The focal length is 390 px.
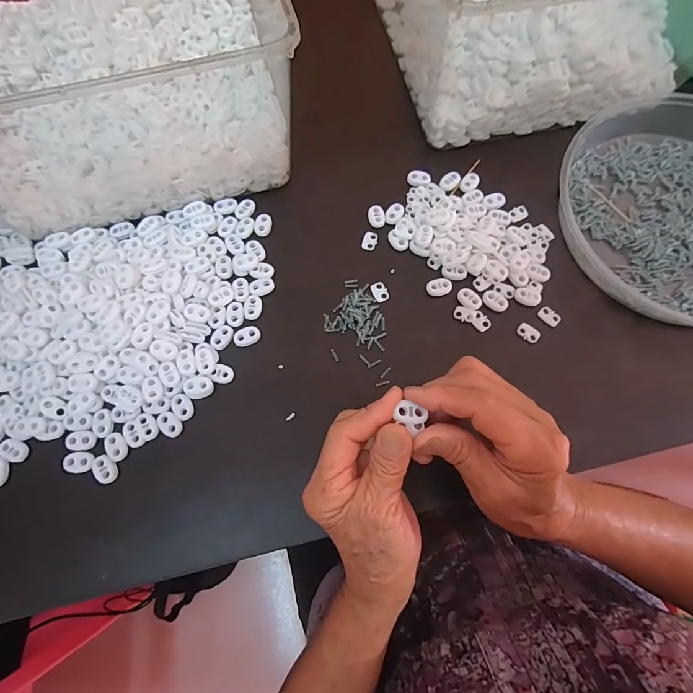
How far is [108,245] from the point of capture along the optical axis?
35.1 centimetres

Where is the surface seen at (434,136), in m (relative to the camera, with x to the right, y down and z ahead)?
(0.088, -0.209, 0.383)

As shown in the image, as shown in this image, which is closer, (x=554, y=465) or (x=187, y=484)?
(x=554, y=465)

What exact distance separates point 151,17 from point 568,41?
391 millimetres

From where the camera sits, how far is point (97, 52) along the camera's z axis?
1.141ft

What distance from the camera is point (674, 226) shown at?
14.23 inches

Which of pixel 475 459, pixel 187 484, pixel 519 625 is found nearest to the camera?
pixel 475 459

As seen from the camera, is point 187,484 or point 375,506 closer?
point 375,506

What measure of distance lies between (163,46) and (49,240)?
0.696 ft

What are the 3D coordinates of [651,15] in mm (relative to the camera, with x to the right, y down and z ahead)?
(303, -328, 383)

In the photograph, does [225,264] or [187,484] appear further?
[225,264]

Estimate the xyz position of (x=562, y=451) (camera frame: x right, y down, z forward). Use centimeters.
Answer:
(11.6, 5.6, 20.6)

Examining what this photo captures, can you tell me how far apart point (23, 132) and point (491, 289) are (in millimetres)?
460

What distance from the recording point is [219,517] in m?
0.299

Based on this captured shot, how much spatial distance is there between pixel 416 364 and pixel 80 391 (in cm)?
27.2

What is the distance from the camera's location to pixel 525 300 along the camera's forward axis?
13.44 inches

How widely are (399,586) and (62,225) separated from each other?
0.404 metres

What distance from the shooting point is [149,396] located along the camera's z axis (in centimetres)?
30.9

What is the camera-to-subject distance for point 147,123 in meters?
0.357

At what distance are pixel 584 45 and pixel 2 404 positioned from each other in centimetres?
58.1

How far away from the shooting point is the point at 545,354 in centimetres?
33.2

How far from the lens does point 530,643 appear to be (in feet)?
0.798

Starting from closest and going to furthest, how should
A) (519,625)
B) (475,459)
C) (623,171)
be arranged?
(475,459) < (519,625) < (623,171)
